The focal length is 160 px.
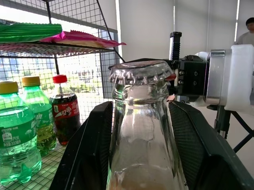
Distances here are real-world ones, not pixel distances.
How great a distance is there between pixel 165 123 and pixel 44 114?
279 mm

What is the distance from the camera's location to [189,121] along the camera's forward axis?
76 mm

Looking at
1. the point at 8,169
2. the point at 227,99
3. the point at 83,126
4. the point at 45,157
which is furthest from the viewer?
the point at 45,157

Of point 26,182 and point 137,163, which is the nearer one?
point 137,163

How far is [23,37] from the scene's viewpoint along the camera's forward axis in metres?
0.15

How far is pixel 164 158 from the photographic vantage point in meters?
0.08

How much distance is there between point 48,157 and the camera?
12.33 inches

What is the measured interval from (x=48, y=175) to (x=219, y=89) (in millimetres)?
285

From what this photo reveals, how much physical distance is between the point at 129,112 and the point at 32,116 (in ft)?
0.75

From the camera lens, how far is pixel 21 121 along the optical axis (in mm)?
232

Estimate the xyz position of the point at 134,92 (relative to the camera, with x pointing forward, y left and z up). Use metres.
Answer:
(0.083, -0.004, 0.002)

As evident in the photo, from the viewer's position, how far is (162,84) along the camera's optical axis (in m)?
0.09

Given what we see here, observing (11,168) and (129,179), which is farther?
(11,168)

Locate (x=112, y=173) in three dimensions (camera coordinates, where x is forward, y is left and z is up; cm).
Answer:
(8.5, 0.8, -4.2)

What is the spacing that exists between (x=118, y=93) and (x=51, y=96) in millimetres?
298

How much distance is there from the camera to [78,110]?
36.7cm

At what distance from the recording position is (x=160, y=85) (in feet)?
0.28

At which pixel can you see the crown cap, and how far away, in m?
(141,71), 0.081 m
